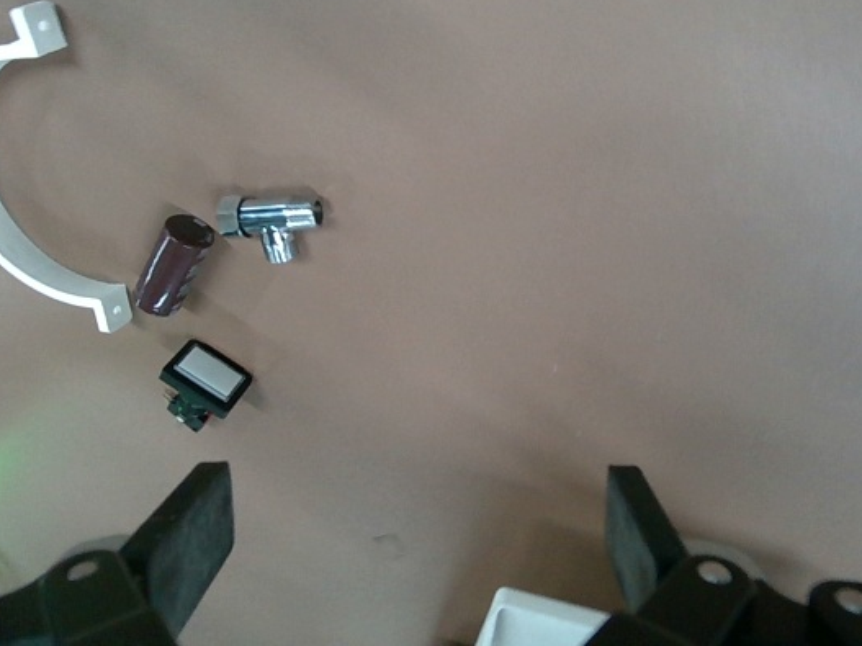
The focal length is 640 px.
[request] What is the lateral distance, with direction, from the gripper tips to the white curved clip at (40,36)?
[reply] 0.217 m left.
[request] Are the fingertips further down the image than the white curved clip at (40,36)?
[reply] Yes.
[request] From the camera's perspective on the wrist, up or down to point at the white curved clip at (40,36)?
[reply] Up.
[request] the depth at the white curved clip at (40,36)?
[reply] 0.340 m.
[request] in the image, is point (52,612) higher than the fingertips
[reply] No.
